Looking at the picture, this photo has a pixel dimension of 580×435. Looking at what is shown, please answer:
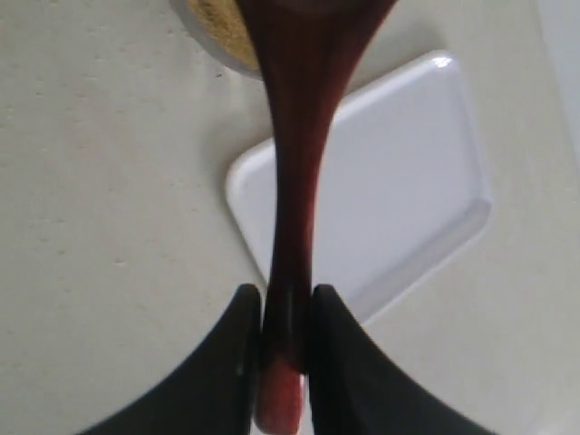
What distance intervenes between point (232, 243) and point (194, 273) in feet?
0.119

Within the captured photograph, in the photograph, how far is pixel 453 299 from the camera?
48.2 centimetres

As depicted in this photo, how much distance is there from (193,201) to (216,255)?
46mm

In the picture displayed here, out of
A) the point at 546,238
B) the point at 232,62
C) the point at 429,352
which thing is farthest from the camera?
the point at 546,238

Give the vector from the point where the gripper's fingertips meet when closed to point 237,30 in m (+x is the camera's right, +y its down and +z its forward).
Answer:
(-0.030, -0.133, 0.149)

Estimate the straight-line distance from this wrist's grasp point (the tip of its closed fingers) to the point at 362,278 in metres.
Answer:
0.305

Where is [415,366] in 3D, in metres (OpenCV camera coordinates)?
(0.133, 0.176, 0.470)

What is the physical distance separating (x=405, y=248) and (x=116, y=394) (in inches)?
10.93

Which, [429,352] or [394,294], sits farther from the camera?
[429,352]

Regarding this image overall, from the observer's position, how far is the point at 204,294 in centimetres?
34.3

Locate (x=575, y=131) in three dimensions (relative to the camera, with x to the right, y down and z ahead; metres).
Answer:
(0.337, -0.078, 0.530)

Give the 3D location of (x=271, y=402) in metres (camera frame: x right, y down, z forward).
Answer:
(-0.004, 0.047, 0.103)

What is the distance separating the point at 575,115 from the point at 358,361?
553 mm

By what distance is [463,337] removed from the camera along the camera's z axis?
500 millimetres

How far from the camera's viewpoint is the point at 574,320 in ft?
1.989

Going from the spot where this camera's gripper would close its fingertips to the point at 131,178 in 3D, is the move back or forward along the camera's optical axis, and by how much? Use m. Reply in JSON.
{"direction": "forward", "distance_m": 0.182}

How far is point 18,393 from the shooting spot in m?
0.293

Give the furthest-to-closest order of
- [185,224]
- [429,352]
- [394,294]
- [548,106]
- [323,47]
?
1. [548,106]
2. [429,352]
3. [394,294]
4. [185,224]
5. [323,47]

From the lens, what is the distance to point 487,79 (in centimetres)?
45.6

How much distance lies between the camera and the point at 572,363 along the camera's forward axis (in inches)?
24.44

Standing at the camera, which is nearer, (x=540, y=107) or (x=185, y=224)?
(x=185, y=224)

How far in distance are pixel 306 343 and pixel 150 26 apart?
25.2 cm

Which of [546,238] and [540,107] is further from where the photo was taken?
[546,238]

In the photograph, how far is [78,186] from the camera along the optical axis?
0.287 meters

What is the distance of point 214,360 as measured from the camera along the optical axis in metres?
0.080

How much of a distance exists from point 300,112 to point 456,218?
1.341 feet

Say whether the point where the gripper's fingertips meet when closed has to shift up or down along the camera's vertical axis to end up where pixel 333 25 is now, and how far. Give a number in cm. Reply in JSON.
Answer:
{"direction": "up", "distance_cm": 6.7}
